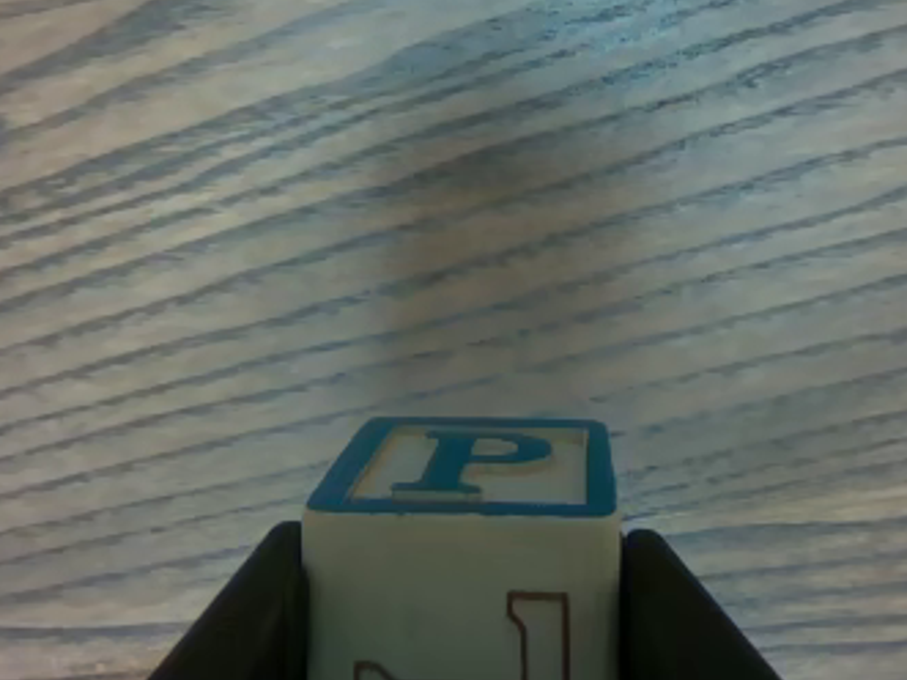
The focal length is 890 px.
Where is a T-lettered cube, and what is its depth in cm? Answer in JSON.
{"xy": [461, 541], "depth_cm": 7.9}
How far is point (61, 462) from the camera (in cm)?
18.5
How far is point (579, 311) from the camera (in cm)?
17.6
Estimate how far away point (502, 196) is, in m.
0.174
